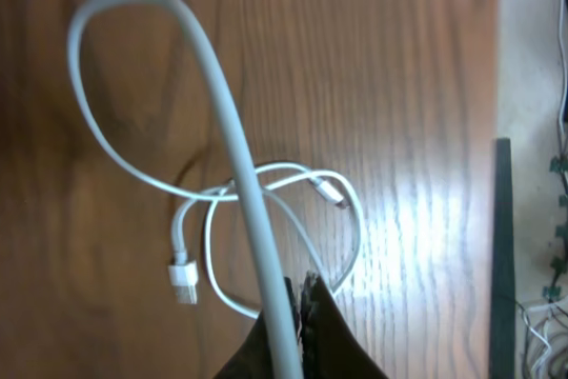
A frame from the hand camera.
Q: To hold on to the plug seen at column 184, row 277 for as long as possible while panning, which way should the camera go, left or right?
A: left
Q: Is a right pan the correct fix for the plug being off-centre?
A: no
